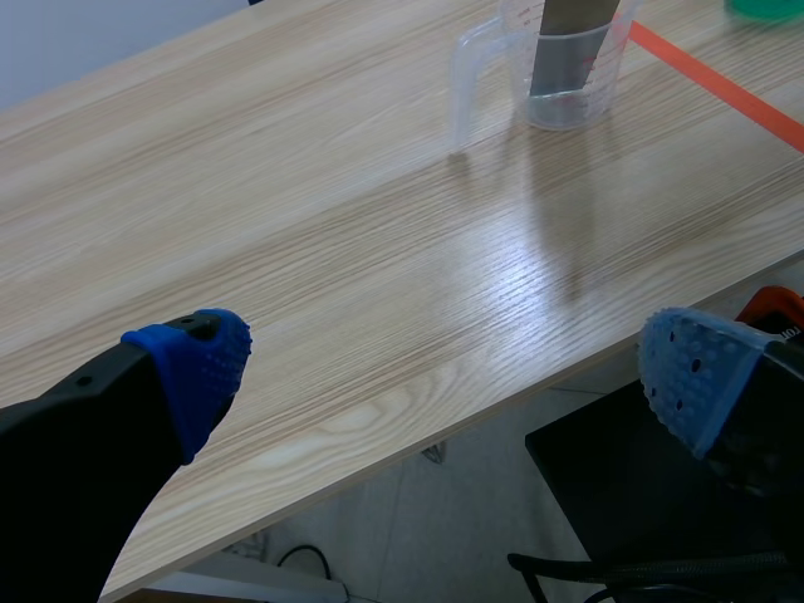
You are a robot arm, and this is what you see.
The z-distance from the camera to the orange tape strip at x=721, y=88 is 37.3 cm.
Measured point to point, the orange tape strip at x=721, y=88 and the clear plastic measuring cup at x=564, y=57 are 14.9 cm apart.
